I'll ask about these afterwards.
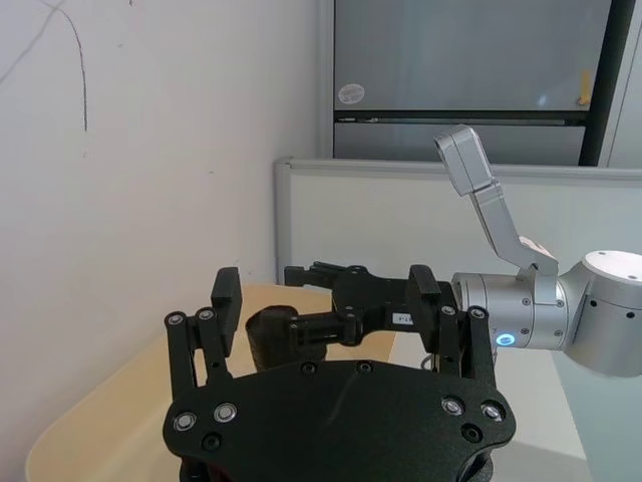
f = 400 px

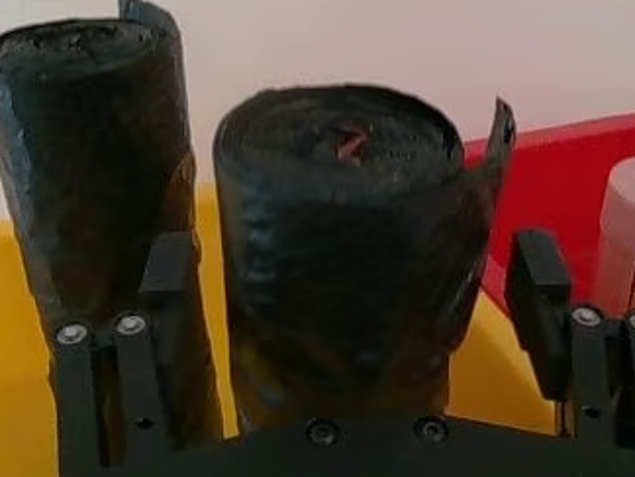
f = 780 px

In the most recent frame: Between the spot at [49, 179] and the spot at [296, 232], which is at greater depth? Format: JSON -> {"result": "spot at [49, 179]"}
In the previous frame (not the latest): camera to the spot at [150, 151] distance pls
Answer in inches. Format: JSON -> {"result_in": 18.5}
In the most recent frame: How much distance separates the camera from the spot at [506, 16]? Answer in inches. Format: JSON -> {"result_in": 15.3}
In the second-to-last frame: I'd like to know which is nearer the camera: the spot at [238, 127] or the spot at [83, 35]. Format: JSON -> {"result": "spot at [83, 35]"}
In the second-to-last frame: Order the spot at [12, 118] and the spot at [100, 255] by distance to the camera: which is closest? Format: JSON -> {"result": "spot at [12, 118]"}
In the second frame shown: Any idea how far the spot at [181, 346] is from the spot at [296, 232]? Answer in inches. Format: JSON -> {"result_in": 2.0}
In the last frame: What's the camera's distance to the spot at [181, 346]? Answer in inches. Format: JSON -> {"result_in": 6.3}
